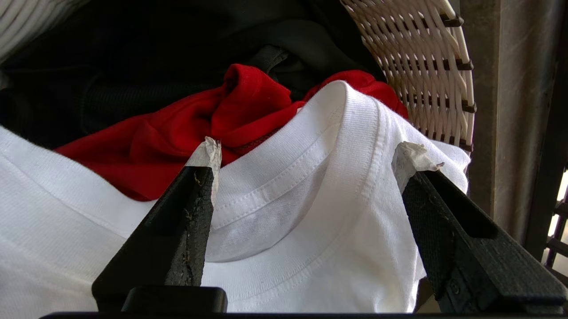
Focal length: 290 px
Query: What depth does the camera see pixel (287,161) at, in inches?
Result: 5.5 inches
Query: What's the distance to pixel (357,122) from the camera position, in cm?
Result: 13.9 centimeters
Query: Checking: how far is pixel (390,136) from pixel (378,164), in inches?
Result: 0.6 inches
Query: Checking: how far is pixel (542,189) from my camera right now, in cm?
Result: 51.9 centimeters
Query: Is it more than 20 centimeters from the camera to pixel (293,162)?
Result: no
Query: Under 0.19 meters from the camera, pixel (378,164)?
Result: yes
